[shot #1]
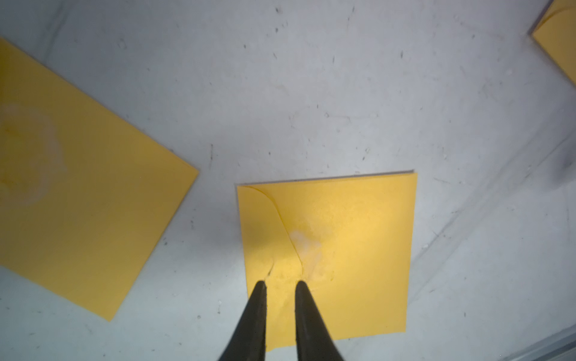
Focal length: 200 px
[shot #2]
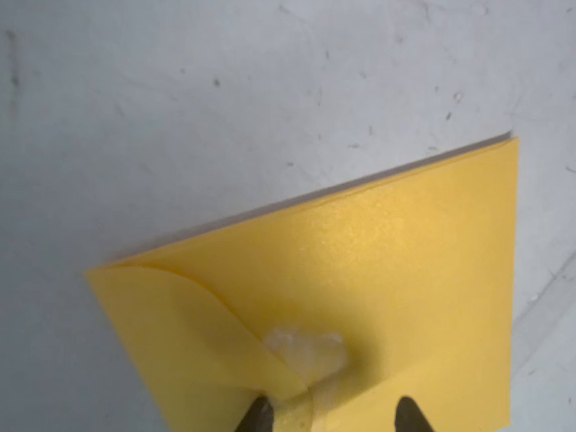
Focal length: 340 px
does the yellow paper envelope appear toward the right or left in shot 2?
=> Right.
